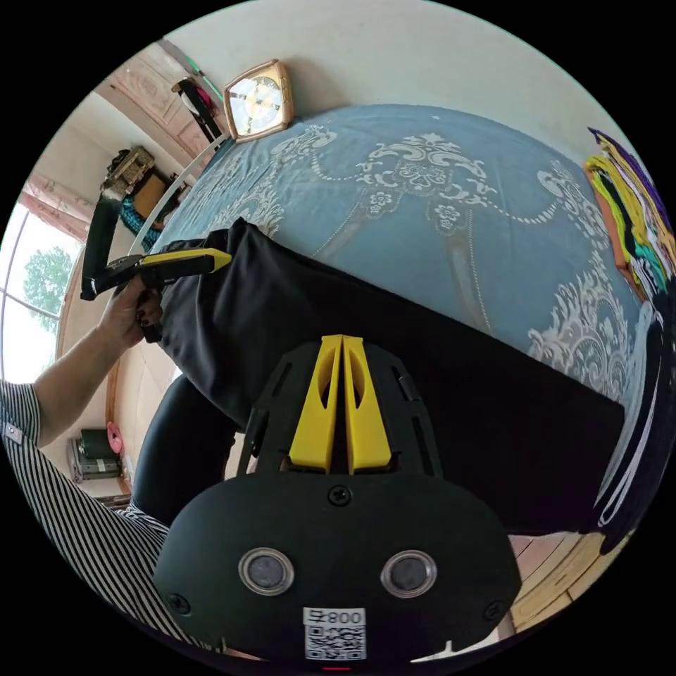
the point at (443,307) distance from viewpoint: 26 cm.
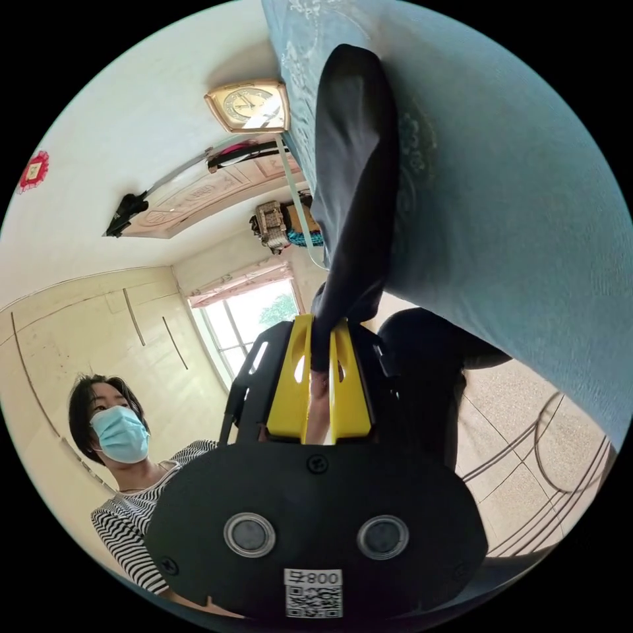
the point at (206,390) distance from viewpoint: 379 cm.
